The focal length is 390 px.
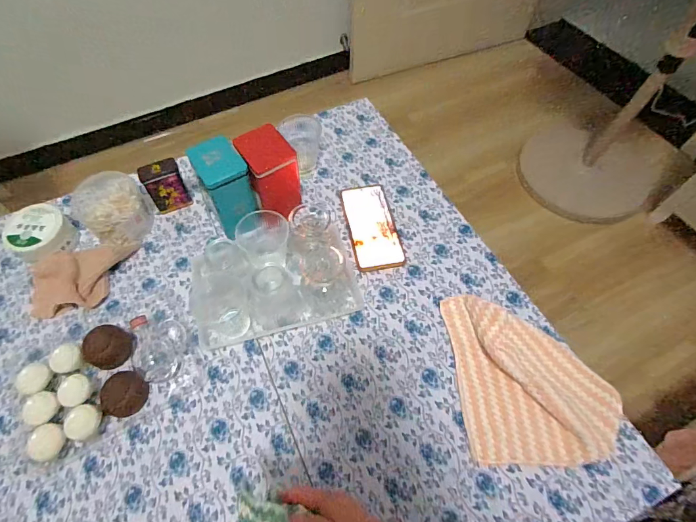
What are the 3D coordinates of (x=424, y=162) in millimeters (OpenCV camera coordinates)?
(317, -418, 1717)

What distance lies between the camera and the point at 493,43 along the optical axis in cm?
170.0

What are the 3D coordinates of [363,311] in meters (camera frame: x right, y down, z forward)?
(0.020, 0.075, 0.589)

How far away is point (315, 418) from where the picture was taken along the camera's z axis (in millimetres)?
511

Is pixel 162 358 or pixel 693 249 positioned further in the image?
pixel 693 249

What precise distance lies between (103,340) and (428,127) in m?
1.529

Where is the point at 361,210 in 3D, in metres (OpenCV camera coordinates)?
(0.020, -0.084, 0.670)

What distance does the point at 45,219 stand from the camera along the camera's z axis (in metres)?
0.589

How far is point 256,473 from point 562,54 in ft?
5.684

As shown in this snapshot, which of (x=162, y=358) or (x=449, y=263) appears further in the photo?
(x=449, y=263)

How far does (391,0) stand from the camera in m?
1.628

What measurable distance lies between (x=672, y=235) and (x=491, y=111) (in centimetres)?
74.5

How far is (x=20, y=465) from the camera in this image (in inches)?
18.13

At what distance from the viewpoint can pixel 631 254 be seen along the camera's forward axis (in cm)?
131.1

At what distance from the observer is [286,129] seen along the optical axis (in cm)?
73.9

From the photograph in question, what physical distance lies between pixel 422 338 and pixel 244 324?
0.257 metres

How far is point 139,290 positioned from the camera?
0.592 m

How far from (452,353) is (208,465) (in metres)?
0.354

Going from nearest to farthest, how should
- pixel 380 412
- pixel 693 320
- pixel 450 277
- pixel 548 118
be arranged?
pixel 380 412 < pixel 450 277 < pixel 693 320 < pixel 548 118

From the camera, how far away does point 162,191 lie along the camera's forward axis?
624 mm

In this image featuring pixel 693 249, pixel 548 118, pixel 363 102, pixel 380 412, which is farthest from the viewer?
pixel 548 118

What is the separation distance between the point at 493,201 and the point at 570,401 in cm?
119.3

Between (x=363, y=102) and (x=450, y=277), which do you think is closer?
(x=450, y=277)
